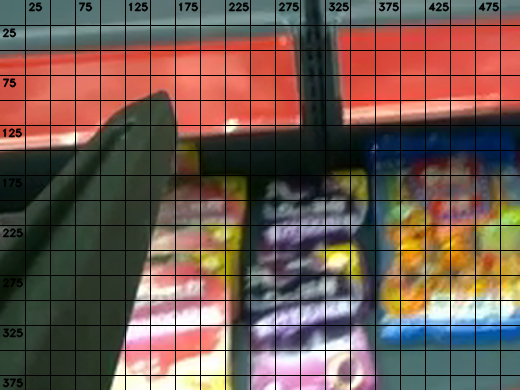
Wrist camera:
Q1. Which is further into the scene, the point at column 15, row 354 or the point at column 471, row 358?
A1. The point at column 471, row 358.

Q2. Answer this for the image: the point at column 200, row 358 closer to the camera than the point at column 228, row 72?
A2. No.

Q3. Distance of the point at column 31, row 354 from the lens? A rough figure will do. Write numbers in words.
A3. Eight centimetres.

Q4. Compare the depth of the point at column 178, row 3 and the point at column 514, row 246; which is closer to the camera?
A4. The point at column 178, row 3.

